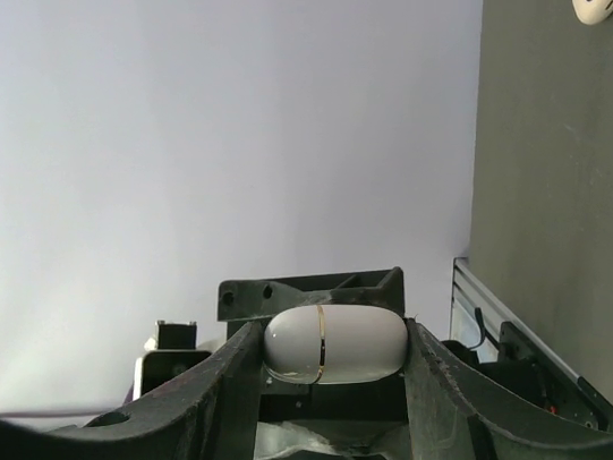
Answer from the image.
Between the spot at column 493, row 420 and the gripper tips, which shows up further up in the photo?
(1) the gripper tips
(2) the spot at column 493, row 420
1
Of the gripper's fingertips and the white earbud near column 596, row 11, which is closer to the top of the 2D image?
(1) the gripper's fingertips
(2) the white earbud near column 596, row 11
2
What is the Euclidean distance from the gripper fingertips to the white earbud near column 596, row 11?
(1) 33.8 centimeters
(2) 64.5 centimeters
1
